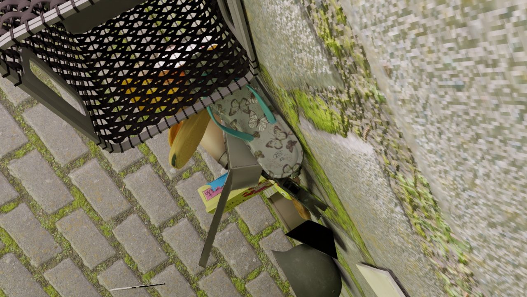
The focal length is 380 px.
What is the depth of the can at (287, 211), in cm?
109.5
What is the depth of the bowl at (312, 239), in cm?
82.8
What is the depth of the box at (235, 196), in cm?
105.5
